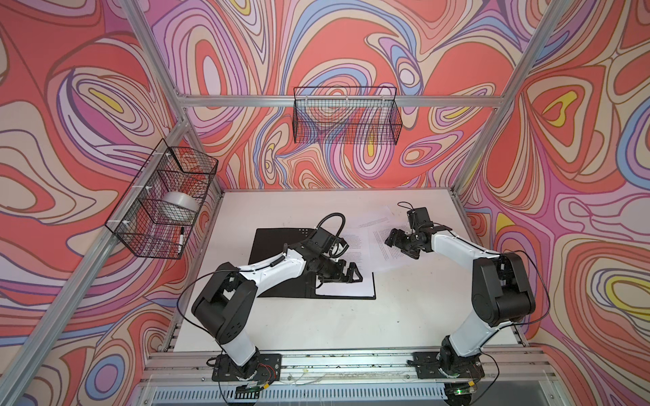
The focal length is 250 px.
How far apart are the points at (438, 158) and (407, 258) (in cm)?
50.9
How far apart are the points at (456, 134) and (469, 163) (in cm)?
16.9
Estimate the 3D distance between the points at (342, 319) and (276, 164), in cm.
73.1
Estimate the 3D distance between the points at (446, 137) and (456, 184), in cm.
28.6
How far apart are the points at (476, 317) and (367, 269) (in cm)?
44.9
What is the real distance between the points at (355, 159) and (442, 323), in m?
0.746
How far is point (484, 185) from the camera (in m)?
1.062
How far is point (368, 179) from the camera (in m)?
1.243
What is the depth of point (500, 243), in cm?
97.0
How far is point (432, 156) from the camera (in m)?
1.158
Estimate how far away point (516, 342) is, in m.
0.809
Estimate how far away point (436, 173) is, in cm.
122.6
